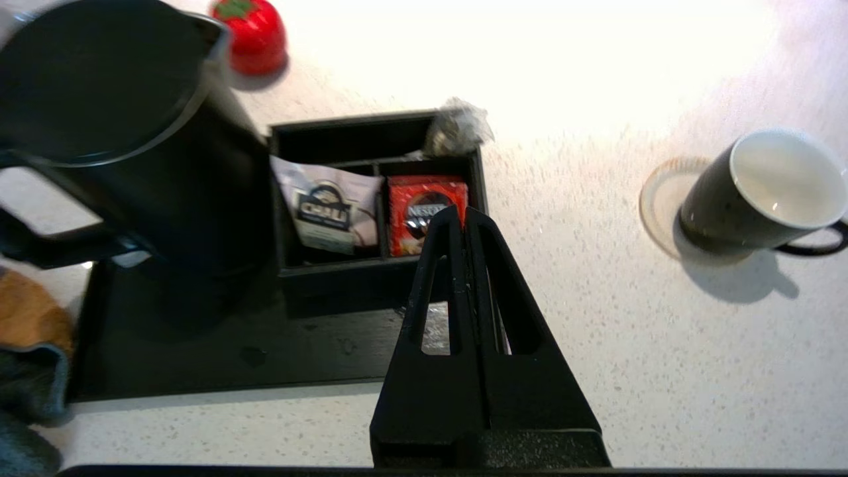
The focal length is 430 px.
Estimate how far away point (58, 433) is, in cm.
34.3
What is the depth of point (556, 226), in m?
0.414
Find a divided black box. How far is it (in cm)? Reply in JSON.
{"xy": [377, 192], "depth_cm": 33.4}
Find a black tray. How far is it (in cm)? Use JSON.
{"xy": [199, 358], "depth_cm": 36.2}
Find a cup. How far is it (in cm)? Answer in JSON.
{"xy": [762, 192], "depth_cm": 34.7}
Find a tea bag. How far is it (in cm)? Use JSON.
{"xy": [457, 125], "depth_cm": 33.5}
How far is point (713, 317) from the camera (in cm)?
39.1
